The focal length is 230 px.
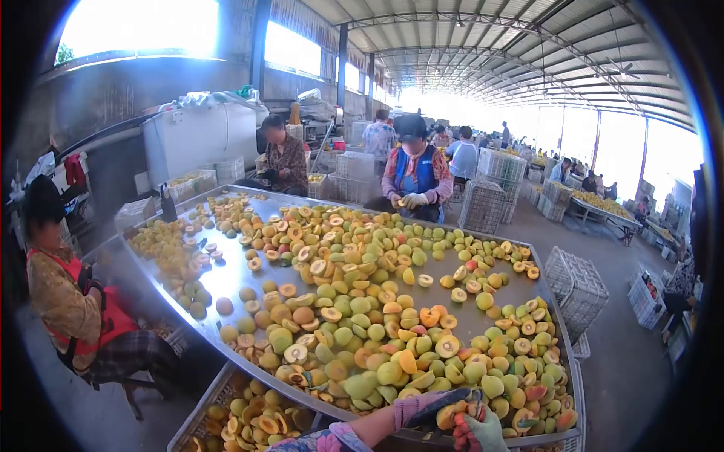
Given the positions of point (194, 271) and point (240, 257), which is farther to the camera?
point (240, 257)

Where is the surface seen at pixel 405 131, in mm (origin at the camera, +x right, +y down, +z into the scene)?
(303, -573, 1325)

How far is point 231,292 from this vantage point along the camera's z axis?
0.76 metres

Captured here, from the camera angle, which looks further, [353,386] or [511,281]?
[511,281]

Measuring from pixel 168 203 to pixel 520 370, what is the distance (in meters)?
1.91

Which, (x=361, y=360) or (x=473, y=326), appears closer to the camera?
(x=361, y=360)

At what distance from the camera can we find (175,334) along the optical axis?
62.0cm

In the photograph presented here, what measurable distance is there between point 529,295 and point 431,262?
48.9cm

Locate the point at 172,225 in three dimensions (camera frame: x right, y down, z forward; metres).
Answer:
(-1.142, 0.010, 1.097)

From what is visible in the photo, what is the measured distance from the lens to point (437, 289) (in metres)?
0.83

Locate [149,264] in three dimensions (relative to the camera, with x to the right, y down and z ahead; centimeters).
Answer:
(-98.8, 19.2, 75.8)

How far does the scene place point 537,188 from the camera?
10.842 ft

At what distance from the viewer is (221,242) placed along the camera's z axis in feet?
3.49

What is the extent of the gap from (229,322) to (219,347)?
0.14 m

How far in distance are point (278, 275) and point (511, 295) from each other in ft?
3.14

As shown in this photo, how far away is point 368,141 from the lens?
3.12m

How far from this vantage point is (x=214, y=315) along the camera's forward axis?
63.2 cm

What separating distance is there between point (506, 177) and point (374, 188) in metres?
1.61

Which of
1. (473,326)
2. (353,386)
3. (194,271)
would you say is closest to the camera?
(353,386)

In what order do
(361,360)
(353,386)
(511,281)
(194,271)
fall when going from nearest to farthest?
(353,386)
(361,360)
(194,271)
(511,281)

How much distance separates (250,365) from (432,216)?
1277mm

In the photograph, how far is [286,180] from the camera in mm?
1817

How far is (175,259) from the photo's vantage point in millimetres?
800
